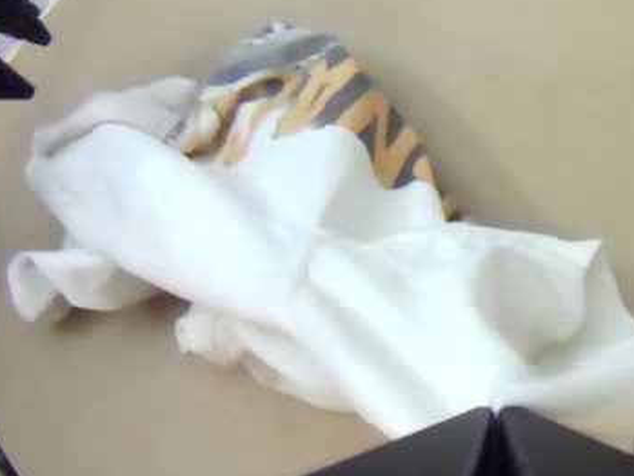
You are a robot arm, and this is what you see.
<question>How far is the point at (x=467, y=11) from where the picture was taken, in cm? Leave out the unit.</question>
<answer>47.9</answer>
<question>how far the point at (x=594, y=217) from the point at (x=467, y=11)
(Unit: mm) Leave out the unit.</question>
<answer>215</answer>
